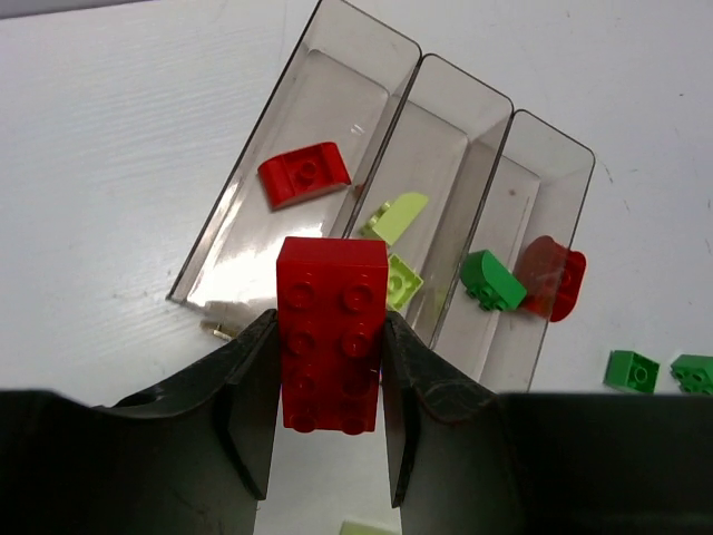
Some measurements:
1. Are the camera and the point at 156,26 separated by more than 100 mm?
yes
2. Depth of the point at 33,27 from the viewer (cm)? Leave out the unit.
29.3
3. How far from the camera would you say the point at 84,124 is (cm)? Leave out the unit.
29.5
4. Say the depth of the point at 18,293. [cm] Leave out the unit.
27.4
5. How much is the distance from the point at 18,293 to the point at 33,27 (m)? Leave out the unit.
0.180
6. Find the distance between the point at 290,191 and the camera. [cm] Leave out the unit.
30.3
